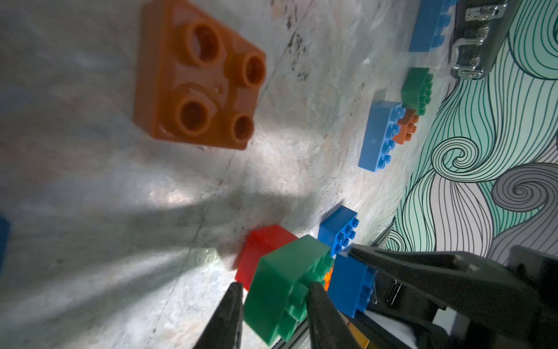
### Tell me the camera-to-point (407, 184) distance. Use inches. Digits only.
24

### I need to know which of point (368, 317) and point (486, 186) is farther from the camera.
point (486, 186)

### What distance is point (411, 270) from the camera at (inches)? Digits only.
5

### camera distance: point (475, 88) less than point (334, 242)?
No

